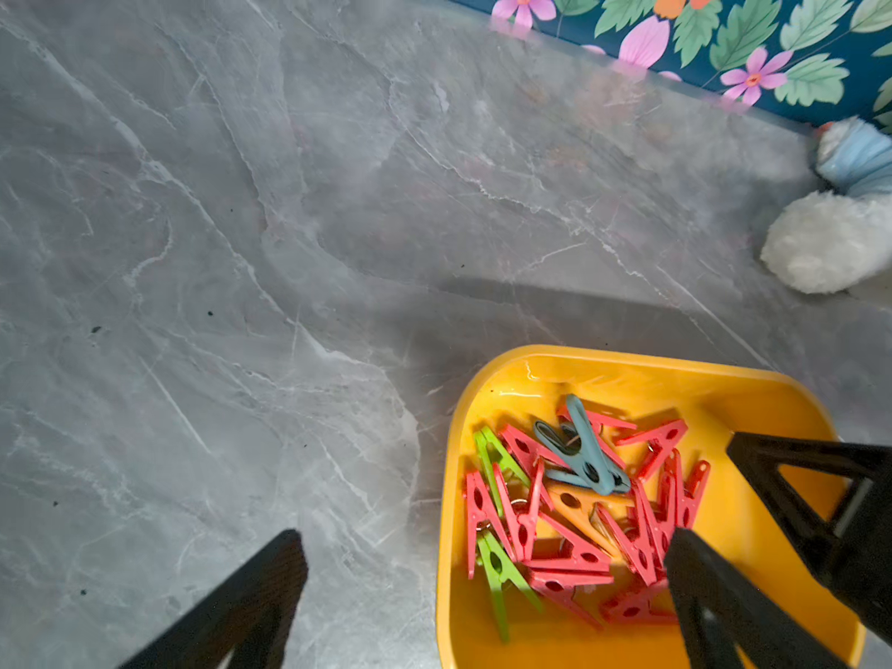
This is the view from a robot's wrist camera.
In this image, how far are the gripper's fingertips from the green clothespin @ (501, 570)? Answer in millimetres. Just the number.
146

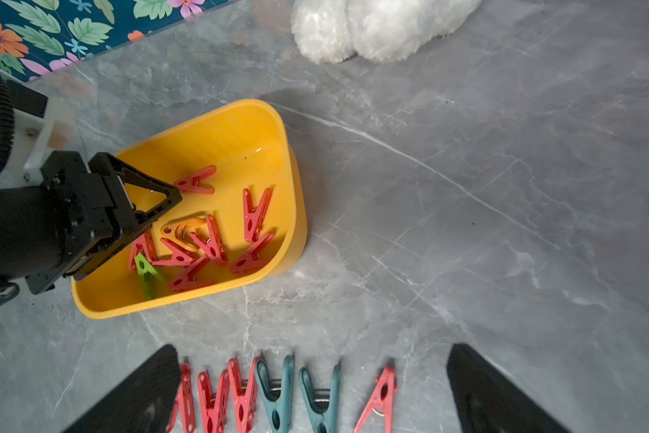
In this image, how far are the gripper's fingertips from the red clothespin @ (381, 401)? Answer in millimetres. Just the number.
162

